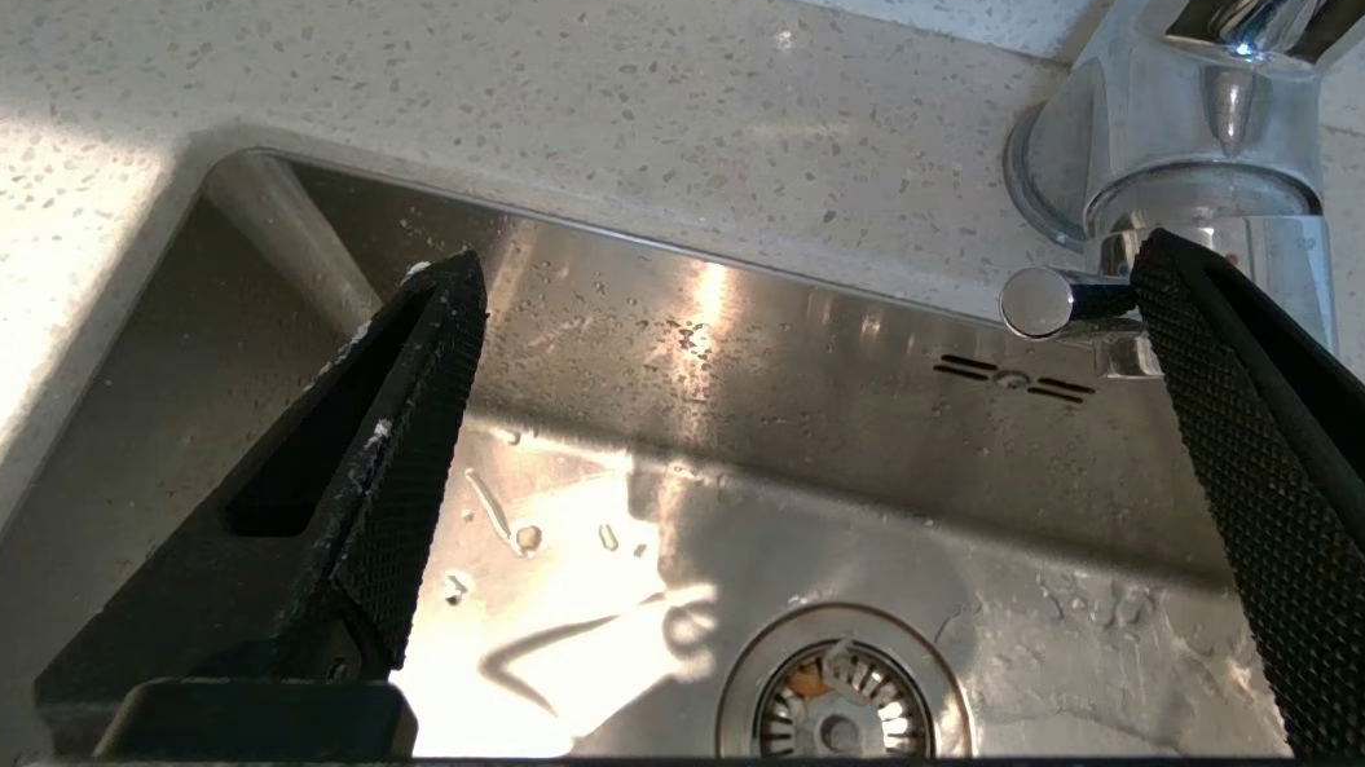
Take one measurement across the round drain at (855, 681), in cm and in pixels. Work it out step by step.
True size ~ 10.2 cm
Opposite edges: (729, 681), (952, 681)
Size in the image = 952 - 729 = 223 px
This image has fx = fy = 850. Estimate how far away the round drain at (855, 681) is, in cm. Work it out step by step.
Distance from the camera = focal length * true size / size in the image = 850 * 10.2 / 223 = 38.9 cm
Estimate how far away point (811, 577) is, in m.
0.397
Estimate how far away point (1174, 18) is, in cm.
20.4
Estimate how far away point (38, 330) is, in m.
0.230
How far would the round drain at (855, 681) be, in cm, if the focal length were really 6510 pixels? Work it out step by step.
Distance from the camera = focal length * true size / size in the image = 6510 * 10.2 / 223 = 297.8 cm
